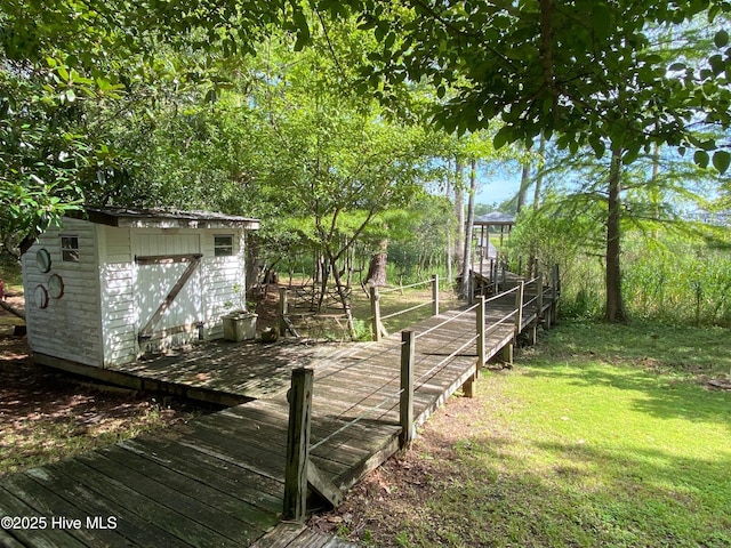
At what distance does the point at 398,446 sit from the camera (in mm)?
3703

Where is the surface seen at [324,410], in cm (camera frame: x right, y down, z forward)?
(-39, 133, 413)

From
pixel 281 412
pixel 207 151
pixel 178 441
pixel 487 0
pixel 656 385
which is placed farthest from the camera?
pixel 207 151

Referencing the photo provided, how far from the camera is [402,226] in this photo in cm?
1255

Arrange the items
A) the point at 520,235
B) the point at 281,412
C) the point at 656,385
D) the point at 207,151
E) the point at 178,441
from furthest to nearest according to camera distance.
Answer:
the point at 520,235
the point at 207,151
the point at 656,385
the point at 281,412
the point at 178,441

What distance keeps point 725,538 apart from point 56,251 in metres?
8.18

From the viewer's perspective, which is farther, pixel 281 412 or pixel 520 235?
pixel 520 235

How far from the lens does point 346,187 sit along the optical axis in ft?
27.6

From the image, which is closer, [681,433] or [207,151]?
[681,433]

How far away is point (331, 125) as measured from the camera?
7117mm

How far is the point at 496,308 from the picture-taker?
32.0 feet

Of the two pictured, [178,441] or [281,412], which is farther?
[281,412]

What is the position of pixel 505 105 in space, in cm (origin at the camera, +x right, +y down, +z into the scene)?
(80, -96, 243)

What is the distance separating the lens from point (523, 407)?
5.48 m

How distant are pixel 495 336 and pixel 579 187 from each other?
5762 mm

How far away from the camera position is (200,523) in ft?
7.92

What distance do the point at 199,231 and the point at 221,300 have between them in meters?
1.35

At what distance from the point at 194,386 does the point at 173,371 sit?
0.79 m

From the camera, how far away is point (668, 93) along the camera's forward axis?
2213 millimetres

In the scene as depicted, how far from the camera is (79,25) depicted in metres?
3.93

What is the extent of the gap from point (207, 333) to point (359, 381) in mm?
3778

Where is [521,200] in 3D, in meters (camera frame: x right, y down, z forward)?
(7.38, -3.49, 20.11)

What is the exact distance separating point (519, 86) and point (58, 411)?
6.42 metres
